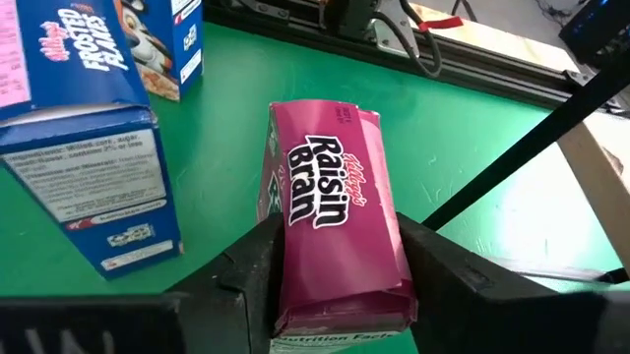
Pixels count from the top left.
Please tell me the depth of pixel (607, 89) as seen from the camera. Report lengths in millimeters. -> 104
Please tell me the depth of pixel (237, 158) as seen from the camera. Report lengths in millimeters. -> 243
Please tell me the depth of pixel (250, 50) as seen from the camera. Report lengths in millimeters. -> 319
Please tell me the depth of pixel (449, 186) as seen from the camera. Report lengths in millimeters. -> 285
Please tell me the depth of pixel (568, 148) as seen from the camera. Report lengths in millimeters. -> 115
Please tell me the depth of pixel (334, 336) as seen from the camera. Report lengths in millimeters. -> 88
